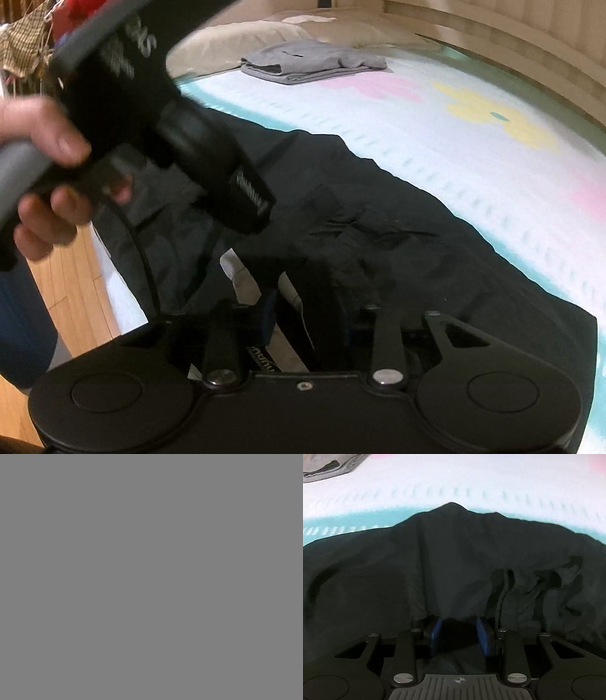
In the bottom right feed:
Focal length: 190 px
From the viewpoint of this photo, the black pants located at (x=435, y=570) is 7.0 in away.
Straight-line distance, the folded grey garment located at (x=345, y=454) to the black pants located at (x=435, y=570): 14.6 in.
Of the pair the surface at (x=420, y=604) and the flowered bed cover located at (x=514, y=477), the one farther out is the flowered bed cover located at (x=514, y=477).
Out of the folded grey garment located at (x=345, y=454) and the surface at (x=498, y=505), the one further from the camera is the folded grey garment located at (x=345, y=454).
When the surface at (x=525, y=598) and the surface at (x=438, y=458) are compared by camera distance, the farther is the surface at (x=438, y=458).
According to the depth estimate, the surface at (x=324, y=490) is 12.1 in from the camera.
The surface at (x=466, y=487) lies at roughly 10.8 in from the camera.
